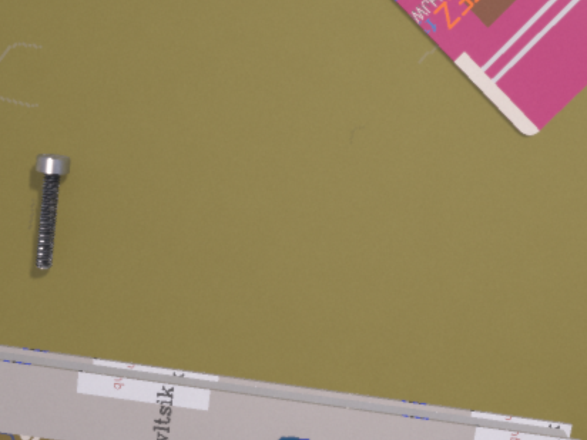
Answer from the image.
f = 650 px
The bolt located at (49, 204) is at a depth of 0.17 meters.
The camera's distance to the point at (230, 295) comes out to 0.17 meters.
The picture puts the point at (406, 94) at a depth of 0.16 meters.
